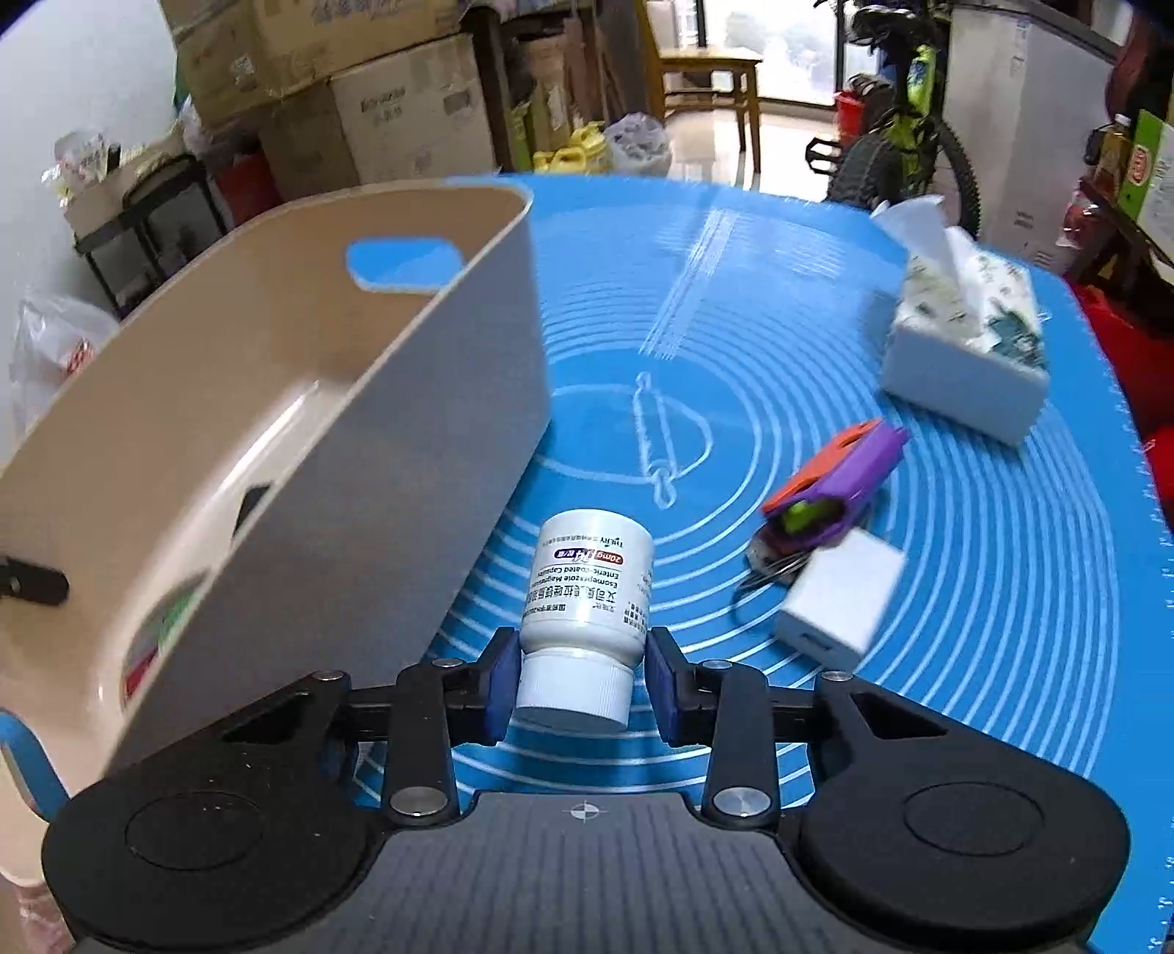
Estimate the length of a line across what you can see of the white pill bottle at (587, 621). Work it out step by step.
True size ≈ 3.1 cm
Edge pixels: (523, 610), (647, 632)
Size in the image = sqrt((647 - 523)^2 + (632 - 610)^2) = 126 px
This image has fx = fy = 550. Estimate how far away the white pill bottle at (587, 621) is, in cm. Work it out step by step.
Depth = focal length * true size / size in the image = 550 * 3.1 / 126 = 13.5 cm
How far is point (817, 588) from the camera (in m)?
0.179
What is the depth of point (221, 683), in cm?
9.7
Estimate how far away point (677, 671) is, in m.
0.104
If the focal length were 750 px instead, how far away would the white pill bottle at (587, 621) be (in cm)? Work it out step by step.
Depth = focal length * true size / size in the image = 750 * 3.1 / 126 = 18.5 cm
